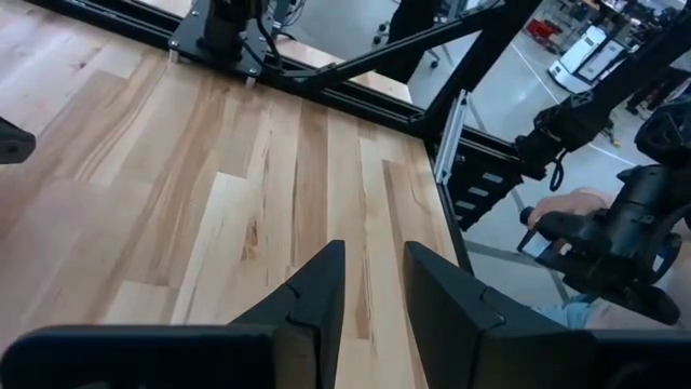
Point (448, 204) sits 529mm from the camera.
Measured from the camera, point (166, 253) is 308mm away.
The vector from point (166, 253) to point (456, 21) has a length of 496mm.
Point (26, 303) has a depth from the camera of 245mm.
The estimated depth of point (133, 195) from the camera is 331mm.
Of point (456, 21) and point (93, 275), the one nearer the lens is point (93, 275).
Judging by eye, point (184, 299) is 290mm from the camera.
The straight-line distance between point (448, 204) and point (133, 195) is 408mm.
